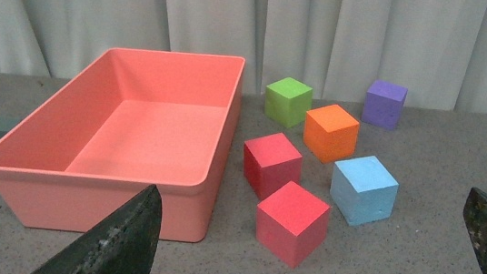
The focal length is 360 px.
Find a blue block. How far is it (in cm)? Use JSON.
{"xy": [362, 190], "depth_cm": 42.8}
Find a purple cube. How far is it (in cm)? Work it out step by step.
Pixel: (384, 96)
Edges: (377, 124), (390, 83)
Size in pixels = sqrt((390 - 377)**2 + (124 - 83)**2) = 43 px
Real size ~ 7.8 cm
Depth = focal length * real size / size in pixels = 360 * 7.8 / 43 = 65.3 cm
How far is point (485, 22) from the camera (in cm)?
65.0
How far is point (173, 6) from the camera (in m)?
0.67
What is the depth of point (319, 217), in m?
0.39
